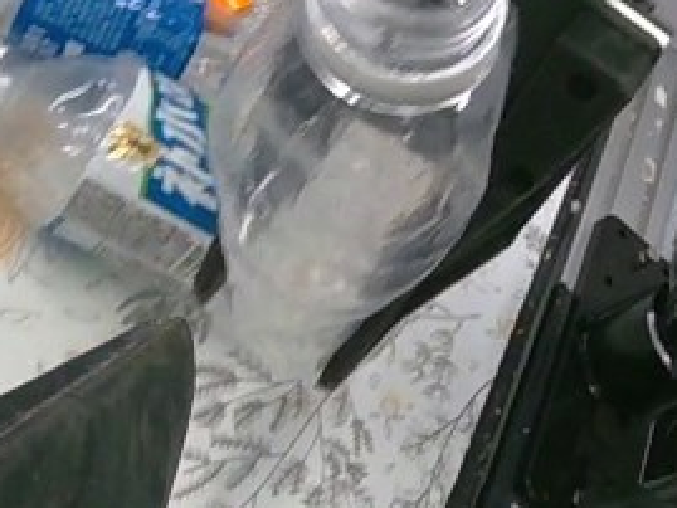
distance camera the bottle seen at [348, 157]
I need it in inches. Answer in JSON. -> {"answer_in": 6.9}
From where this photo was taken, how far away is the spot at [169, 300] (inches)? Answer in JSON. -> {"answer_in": 16.6}
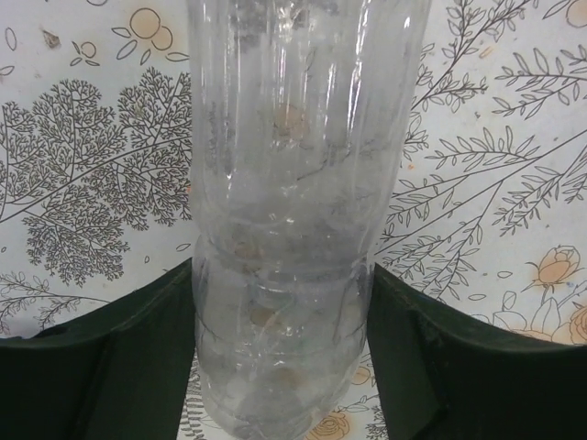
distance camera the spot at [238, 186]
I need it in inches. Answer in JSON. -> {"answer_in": 5.2}
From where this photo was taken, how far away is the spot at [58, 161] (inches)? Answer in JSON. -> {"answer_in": 6.0}
